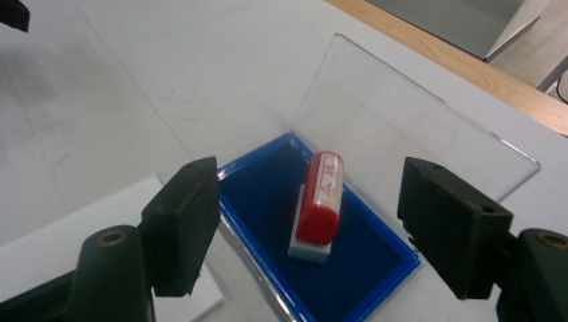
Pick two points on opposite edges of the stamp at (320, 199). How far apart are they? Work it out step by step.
Real span ≈ 6.3 cm
Edge pixels: (309, 259), (330, 152)
Span in the image = √((330 − 309)² + (259 − 152)²) = 109 px
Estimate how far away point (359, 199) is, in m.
0.202
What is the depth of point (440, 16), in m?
1.411
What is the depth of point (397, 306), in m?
0.178
